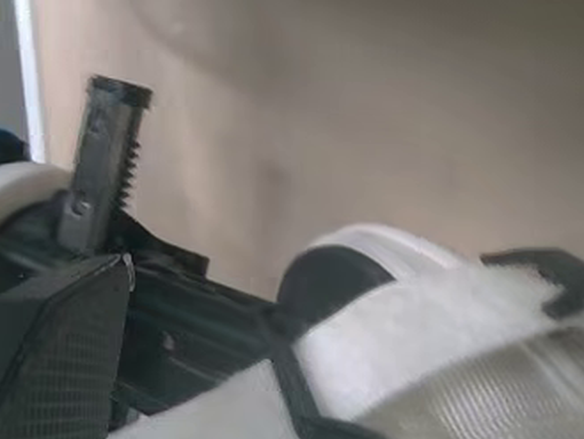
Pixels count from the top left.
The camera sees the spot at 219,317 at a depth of 16 centimeters.
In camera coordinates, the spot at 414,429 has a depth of 11 centimeters.
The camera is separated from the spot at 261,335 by 15 centimeters.
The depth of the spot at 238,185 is 28 centimeters.
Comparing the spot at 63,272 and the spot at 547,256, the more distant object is the spot at 547,256.
